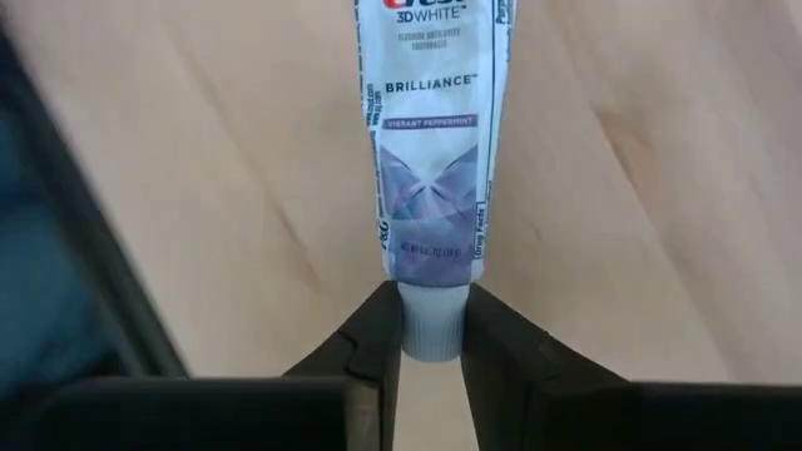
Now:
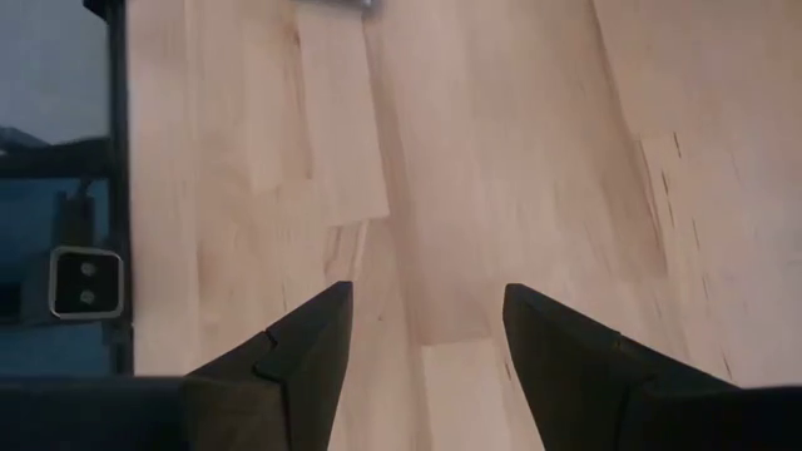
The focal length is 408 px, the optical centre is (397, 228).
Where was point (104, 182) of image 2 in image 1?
out of view
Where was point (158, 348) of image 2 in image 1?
[73, 41]
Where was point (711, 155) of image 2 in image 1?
out of view
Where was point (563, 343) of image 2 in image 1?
on the gripper
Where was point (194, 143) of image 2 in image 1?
out of view
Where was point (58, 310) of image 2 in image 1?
out of view
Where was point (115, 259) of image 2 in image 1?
out of view
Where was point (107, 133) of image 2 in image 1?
out of view
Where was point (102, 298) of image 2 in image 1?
out of view
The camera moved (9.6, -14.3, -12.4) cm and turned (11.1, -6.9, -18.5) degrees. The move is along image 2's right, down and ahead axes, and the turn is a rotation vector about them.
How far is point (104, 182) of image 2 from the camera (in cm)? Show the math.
In image 1: out of view, so can't triangulate
Depth by eye ≈ 30.2 cm
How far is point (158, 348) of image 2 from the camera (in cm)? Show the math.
In image 1: (73, 41)
Lens distortion: small
Corrected for the turn = (73, 41) rotated by (-11.1, 6.9, 18.5) degrees = (219, 68)
Shift in y = 68 − 348 = -280 px
Pixels from centre = 68 − 228 = -160 px
Depth = (focal length × move down − pixels from centre × move ahead) ÷ shift = (408 × (-14.3) − (-160) × (-12.4)) ÷ (-280) = (-5834.4 − 1984) ÷ (-280) = -7818.4 ÷ (-280) = 27.9 cm
